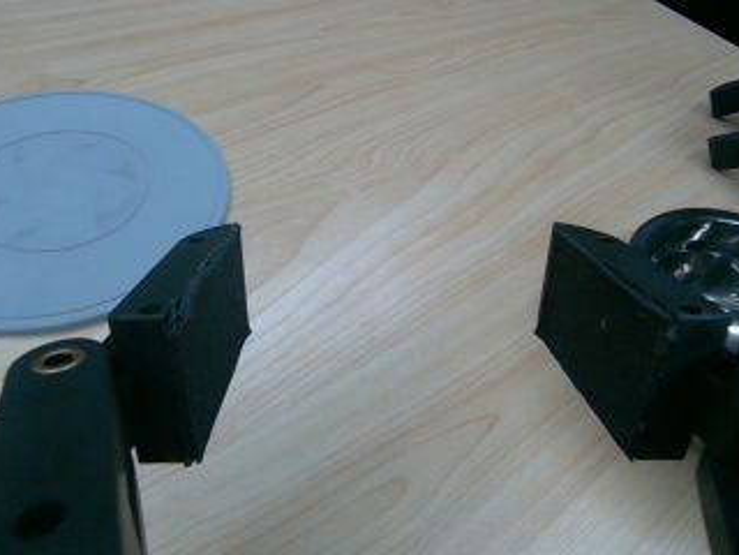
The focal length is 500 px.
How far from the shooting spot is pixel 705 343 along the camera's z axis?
7.2 centimetres

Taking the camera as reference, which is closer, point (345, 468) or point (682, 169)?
point (345, 468)

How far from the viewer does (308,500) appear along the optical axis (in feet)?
0.590

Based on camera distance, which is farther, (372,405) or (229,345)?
(372,405)

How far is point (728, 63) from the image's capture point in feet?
1.491

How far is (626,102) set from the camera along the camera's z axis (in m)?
0.384

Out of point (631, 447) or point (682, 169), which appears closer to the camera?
point (631, 447)

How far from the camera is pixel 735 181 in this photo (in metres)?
0.343

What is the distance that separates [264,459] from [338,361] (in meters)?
0.050

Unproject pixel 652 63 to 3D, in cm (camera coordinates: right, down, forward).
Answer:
(24.3, -18.4, 43.0)

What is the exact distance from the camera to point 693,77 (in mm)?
428

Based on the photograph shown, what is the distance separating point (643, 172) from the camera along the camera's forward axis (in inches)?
13.09

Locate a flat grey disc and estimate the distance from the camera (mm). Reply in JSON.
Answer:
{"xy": [38, 209], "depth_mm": 232}

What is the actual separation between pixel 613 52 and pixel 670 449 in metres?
0.448

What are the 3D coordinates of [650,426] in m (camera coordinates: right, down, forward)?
(0.043, 0.023, 0.077)

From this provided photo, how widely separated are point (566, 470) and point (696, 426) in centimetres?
14.0

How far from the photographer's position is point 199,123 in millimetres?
291

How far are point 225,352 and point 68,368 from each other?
0.096 ft
